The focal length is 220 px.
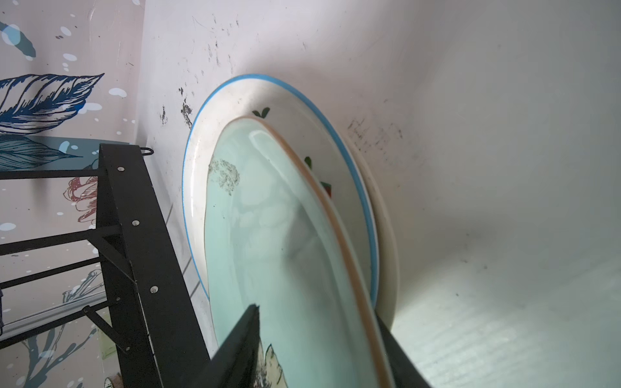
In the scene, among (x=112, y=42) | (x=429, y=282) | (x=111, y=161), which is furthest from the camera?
(x=112, y=42)

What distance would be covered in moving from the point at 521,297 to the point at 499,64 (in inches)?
3.65

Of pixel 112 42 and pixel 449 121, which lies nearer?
pixel 449 121

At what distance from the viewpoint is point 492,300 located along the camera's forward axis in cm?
10.0

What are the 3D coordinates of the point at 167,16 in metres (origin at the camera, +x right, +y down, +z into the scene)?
(-0.198, -0.228, 0.304)

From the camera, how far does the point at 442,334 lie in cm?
11.5

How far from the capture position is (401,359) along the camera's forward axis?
0.064 meters

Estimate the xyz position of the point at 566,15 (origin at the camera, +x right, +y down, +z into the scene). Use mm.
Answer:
(92, -59, 78)

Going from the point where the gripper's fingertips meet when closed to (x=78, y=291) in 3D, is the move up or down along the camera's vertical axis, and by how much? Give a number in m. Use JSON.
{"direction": "down", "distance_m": 0.263}

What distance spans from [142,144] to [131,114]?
0.100 metres

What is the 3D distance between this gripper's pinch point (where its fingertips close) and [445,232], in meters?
0.077

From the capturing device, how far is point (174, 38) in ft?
0.974

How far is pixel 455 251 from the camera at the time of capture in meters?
0.107

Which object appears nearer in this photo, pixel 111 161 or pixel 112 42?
pixel 111 161

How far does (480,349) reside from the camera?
0.105 m

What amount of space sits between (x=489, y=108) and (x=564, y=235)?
0.178 ft

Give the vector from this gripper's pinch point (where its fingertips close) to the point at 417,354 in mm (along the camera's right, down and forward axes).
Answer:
(63, 37, 30)

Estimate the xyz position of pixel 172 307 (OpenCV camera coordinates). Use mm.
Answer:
(-171, 137, 272)

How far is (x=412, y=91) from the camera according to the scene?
0.111 m

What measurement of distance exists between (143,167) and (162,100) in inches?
4.30

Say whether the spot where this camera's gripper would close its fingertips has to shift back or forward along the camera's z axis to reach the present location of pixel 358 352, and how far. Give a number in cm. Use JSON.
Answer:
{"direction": "back", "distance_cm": 2.1}

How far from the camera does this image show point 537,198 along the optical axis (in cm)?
8.7

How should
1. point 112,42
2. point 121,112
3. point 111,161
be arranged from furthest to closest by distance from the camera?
1. point 121,112
2. point 112,42
3. point 111,161

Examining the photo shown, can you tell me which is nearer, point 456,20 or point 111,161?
point 456,20

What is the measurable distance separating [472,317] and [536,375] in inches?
1.07

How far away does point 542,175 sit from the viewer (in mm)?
85

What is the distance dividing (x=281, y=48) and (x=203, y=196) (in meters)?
0.144
